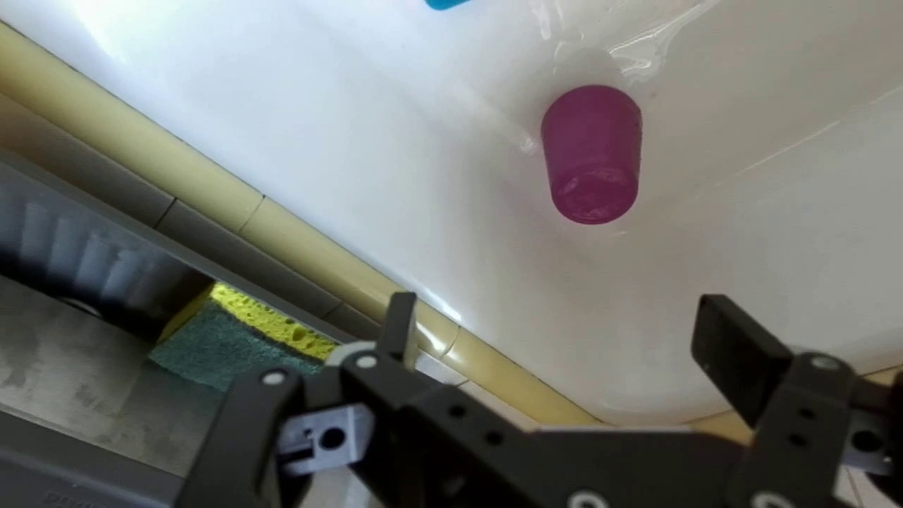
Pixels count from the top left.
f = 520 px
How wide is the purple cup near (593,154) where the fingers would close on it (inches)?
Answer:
2.6 in.
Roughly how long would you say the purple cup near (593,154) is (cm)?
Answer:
10.4 cm.
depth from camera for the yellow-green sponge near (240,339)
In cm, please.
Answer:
23.8 cm.
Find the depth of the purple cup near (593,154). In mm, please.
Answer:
338 mm.
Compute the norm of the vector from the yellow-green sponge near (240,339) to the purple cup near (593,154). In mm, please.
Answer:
238 mm.
